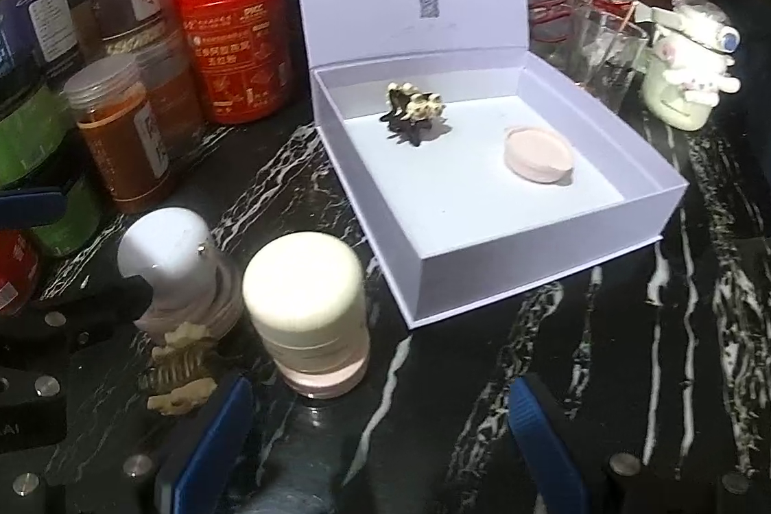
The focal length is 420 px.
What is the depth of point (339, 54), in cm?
32.6
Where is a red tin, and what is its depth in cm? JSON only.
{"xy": [236, 42], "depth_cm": 31.0}
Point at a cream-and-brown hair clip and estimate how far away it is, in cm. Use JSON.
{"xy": [182, 368], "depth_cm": 18.2}
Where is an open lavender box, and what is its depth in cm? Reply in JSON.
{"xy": [528, 265], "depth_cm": 23.8}
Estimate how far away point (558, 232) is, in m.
0.223
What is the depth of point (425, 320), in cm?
24.1
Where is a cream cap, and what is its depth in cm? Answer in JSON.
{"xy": [309, 306], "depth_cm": 16.8}
